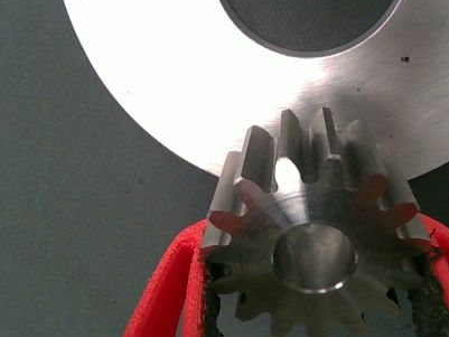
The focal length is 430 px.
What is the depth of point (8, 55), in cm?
12.8
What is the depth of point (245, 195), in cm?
7.7
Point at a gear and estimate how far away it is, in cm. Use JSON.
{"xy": [315, 234], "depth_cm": 8.1}
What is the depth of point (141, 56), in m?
0.118
